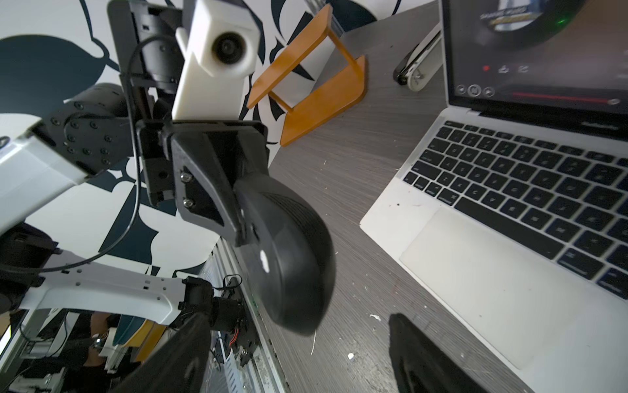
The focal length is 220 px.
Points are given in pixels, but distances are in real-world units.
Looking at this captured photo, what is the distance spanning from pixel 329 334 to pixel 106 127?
35.7 cm

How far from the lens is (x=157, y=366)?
0.197 ft

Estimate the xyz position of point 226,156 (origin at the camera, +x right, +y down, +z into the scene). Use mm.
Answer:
(-59, -31, 172)

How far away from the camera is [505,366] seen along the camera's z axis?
0.197 metres

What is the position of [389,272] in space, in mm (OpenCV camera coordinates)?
(120, 96, 303)

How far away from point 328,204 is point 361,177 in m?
0.080

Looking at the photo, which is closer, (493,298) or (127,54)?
(127,54)

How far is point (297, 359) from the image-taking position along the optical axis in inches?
13.89

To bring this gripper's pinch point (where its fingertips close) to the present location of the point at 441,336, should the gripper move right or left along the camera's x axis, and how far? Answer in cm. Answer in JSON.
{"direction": "right", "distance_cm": 15.1}

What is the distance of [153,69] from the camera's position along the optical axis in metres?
0.184

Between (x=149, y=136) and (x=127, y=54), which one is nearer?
(x=149, y=136)

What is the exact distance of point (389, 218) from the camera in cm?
32.7

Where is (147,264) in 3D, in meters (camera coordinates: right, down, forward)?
(-0.477, 0.190, 0.678)

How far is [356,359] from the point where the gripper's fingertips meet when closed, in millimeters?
255

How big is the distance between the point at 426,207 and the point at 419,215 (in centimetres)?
1.4

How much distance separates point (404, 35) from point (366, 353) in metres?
0.564

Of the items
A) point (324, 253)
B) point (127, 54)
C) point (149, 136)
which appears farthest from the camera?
point (127, 54)

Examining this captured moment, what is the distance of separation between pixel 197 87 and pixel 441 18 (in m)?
0.286

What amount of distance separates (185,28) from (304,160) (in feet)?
1.446

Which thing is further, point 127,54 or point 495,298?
point 495,298

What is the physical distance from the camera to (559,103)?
0.213 meters

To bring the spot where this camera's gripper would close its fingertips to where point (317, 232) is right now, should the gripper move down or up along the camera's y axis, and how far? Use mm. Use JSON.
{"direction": "up", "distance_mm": 37}

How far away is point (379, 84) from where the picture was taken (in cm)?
46.6

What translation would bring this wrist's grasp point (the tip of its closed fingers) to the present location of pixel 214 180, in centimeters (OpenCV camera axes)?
(-5.5, -6.1, 3.9)

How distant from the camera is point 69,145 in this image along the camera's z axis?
201mm

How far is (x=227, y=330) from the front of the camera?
47.5 cm

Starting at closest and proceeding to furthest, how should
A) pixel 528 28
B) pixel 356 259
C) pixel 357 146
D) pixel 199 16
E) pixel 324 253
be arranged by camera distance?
pixel 324 253
pixel 199 16
pixel 528 28
pixel 356 259
pixel 357 146
